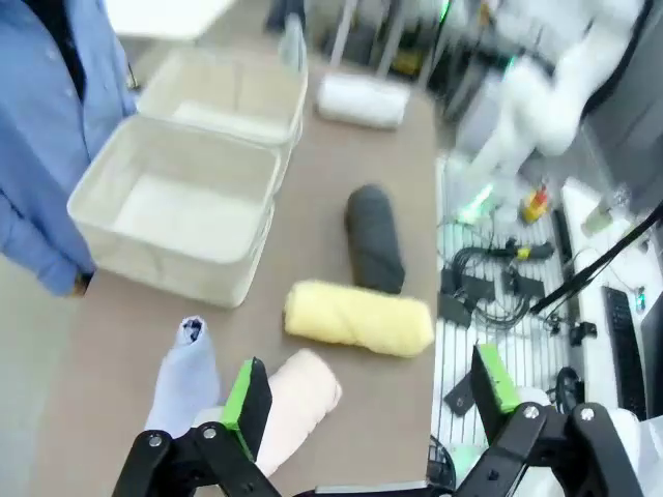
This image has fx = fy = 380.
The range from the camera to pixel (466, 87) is 2.276 m.
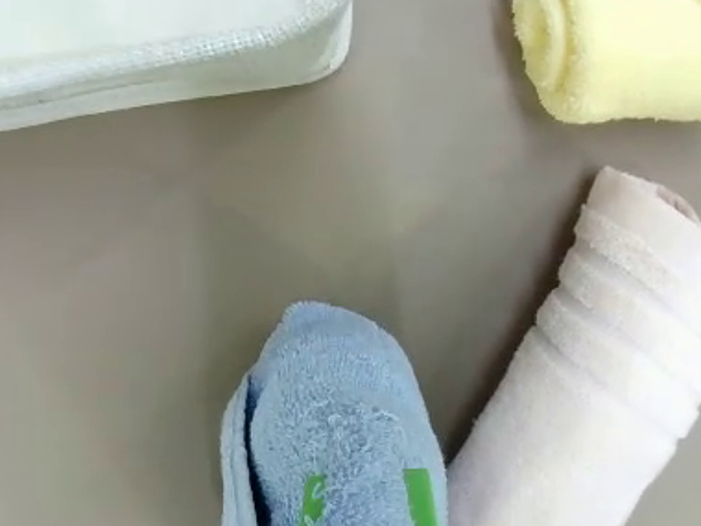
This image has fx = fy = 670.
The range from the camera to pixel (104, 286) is 0.294 m.
